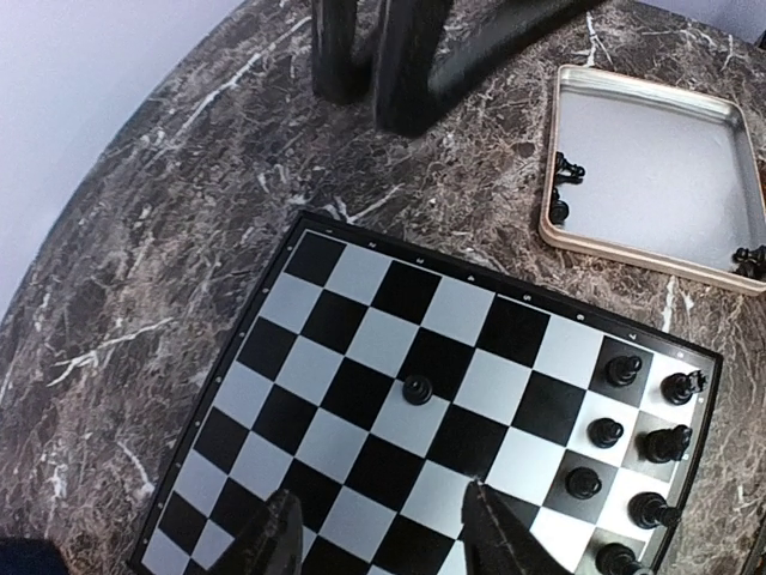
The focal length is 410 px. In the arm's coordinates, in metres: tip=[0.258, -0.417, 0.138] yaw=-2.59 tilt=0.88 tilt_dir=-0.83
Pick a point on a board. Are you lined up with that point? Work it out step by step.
Board: at (357, 310)
Going straight down, the gripper lands at: (429, 487)
Offset right in the image ≈ -0.037 m
Offset up in the image ≈ 0.098 m
Image right, in the arm's axes = (cos(yaw), sin(yaw)) = (cos(-2.59), sin(-2.59)) = (-0.852, -0.524)
Image up, in the arm's axes = (-sin(yaw), cos(yaw)) = (0.524, -0.852)
Move = offset right × image right + offset up × image up = -0.037 × (-0.852, -0.524) + 0.098 × (0.524, -0.852) = (0.083, -0.064) m
Target = tip + move = (0.258, -0.417) + (0.083, -0.064) = (0.341, -0.481) m
Length of the move = √(0.083² + (-0.064)²) = 0.105 m
Lined up (within 0.02 m)? 0.105 ≥ 0.02, so no
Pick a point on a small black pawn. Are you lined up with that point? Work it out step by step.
Small black pawn: at (650, 512)
Going straight down, the gripper lands at: (429, 487)
Offset right in the image ≈ 0.108 m
Offset up in the image ≈ -0.025 m
Image right, in the arm's axes = (cos(yaw), sin(yaw)) = (cos(-2.59), sin(-2.59)) = (-0.852, -0.524)
Image up, in the arm's axes = (-sin(yaw), cos(yaw)) = (0.524, -0.852)
Move = offset right × image right + offset up × image up = 0.108 × (-0.852, -0.524) + (-0.025) × (0.524, -0.852) = (-0.105, -0.035) m
Target = tip + move = (0.258, -0.417) + (-0.105, -0.035) = (0.153, -0.452) m
Length of the move = √((-0.105)² + (-0.035)²) = 0.111 m
Lined up (within 0.02 m)? 0.111 ≥ 0.02, so no
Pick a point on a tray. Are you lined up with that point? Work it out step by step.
Tray: at (668, 198)
Going straight down, the gripper lands at: (429, 487)
Offset right in the image ≈ 0.179 m
Offset up in the image ≈ 0.161 m
Image right, in the arm's axes = (cos(yaw), sin(yaw)) = (cos(-2.59), sin(-2.59)) = (-0.852, -0.524)
Image up, in the arm's axes = (-sin(yaw), cos(yaw)) = (0.524, -0.852)
Move = offset right × image right + offset up × image up = 0.179 × (-0.852, -0.524) + 0.161 × (0.524, -0.852) = (-0.068, -0.231) m
Target = tip + move = (0.258, -0.417) + (-0.068, -0.231) = (0.190, -0.648) m
Length of the move = √((-0.068)² + (-0.231)²) = 0.241 m
Lined up (within 0.02 m)? 0.241 ≥ 0.02, so no
